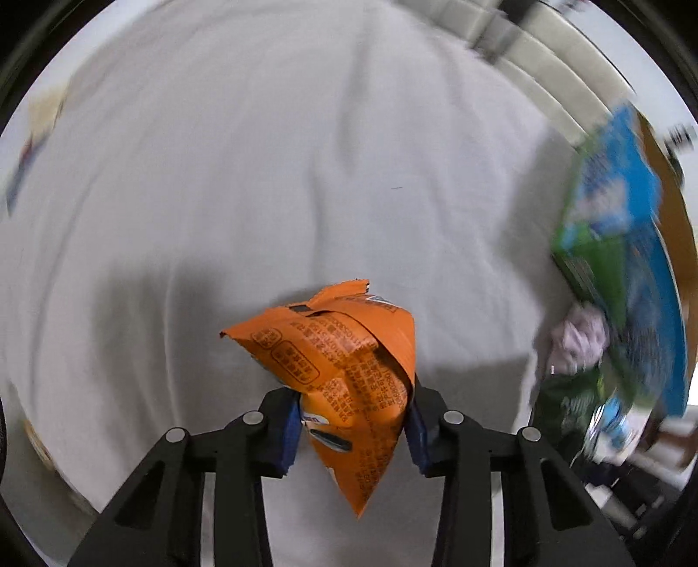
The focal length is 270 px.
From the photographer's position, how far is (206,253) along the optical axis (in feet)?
0.49

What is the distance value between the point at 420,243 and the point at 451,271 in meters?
0.03

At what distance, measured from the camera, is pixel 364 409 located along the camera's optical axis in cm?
8.5

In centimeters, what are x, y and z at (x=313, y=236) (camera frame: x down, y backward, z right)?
(-3.6, -15.7, -2.2)

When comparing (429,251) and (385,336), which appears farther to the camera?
(429,251)

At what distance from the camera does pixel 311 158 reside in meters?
0.16

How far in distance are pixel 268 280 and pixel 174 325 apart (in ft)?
0.23

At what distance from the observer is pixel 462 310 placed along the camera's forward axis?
0.16 metres

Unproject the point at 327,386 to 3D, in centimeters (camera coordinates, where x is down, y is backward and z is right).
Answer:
(2.9, -8.3, -0.7)

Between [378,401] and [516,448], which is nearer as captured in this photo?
[516,448]

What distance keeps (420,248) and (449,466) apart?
12.8cm

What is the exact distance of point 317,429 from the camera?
0.09 metres

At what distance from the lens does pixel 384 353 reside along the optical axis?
0.09 meters

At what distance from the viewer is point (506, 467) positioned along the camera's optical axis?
2.39 inches

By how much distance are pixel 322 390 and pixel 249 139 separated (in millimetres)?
175

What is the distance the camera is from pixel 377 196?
163 millimetres

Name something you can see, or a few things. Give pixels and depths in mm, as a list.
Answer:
- crumpled orange packet (344, 375): 84 mm

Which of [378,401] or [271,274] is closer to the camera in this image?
[378,401]
